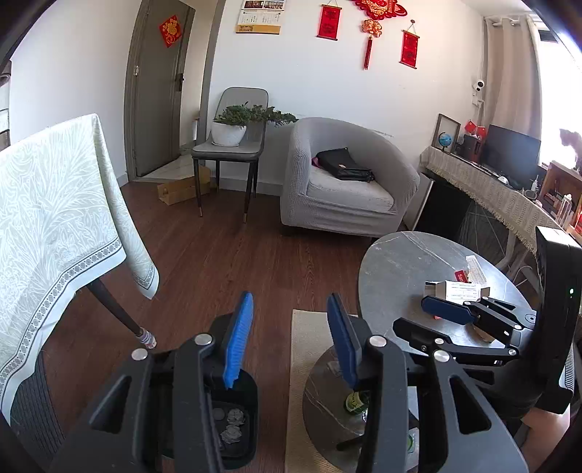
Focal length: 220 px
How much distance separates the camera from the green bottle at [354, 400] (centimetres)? 39.8 cm
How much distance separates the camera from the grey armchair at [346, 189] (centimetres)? 108.0 cm
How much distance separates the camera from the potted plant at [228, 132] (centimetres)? 117.1 cm
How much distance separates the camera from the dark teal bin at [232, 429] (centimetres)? 44.0 cm
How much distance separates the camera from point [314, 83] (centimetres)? 127.1 cm
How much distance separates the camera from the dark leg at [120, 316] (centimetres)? 47.5 cm
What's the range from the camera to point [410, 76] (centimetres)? 114.7 cm
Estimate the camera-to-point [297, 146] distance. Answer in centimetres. 95.3 cm
